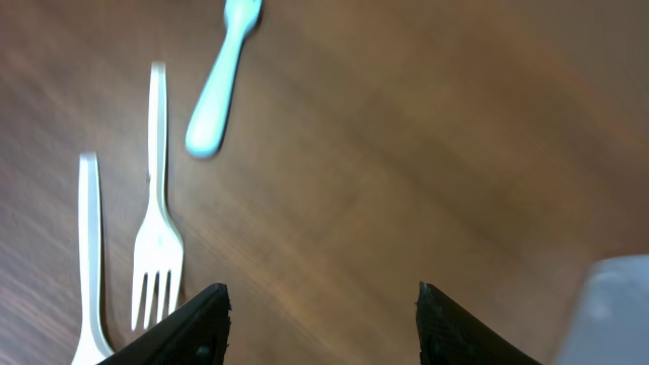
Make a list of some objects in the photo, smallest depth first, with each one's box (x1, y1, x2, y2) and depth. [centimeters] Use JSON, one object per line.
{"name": "white plastic fork", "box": [71, 153, 114, 365], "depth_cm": 16.7}
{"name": "white plastic fork", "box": [131, 63, 184, 331], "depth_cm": 18.7}
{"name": "light blue spoon", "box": [186, 0, 262, 158], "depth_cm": 21.1}

